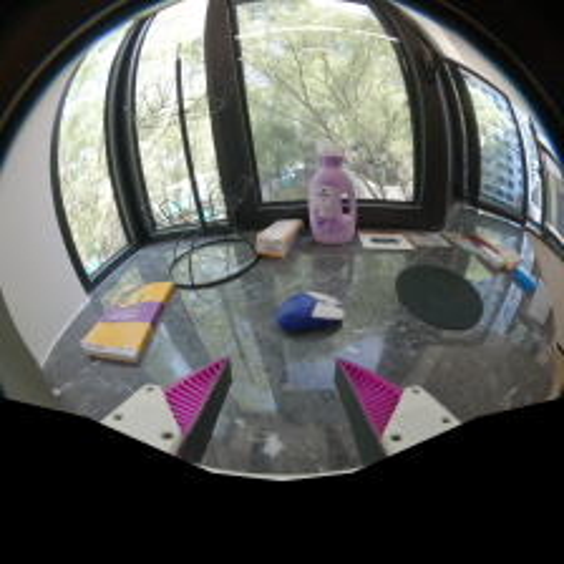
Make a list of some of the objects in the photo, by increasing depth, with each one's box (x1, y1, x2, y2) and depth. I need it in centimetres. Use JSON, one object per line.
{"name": "blue and white mouse", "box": [277, 292, 345, 332], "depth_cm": 32.4}
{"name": "yellow and purple book", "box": [81, 282, 174, 363], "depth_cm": 33.8}
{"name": "black round mat", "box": [395, 264, 483, 330], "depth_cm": 35.9}
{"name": "white and orange box", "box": [257, 219, 302, 259], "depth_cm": 52.9}
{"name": "purple detergent bottle", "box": [310, 141, 358, 244], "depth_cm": 55.9}
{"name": "white card", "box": [358, 232, 415, 249], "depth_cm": 58.7}
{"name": "black wire stand", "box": [169, 176, 259, 290], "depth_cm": 72.5}

